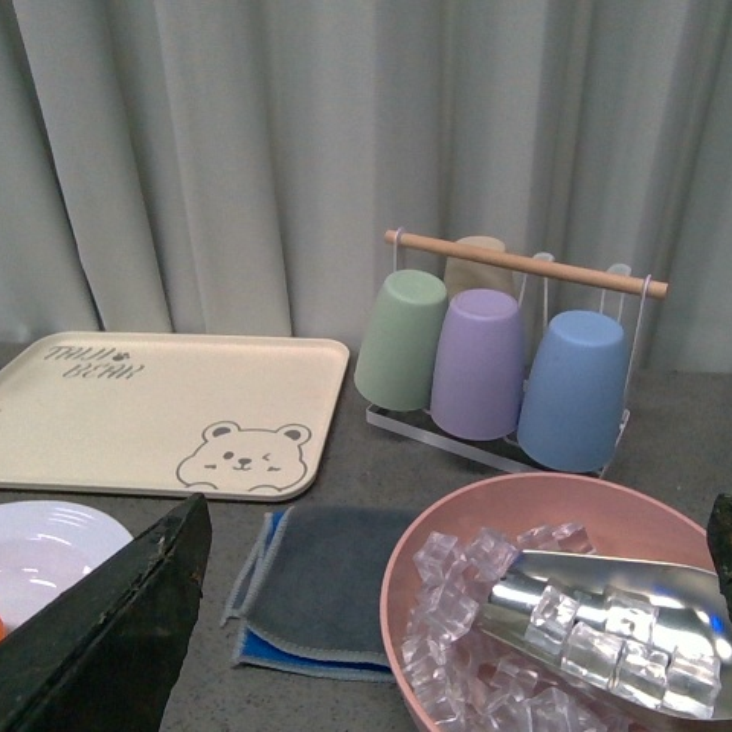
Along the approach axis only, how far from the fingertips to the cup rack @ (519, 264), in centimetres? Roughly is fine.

42 cm.

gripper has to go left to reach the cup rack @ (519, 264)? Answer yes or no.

No.

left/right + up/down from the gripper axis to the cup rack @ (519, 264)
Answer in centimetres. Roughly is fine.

10 cm to the right; 11 cm down.

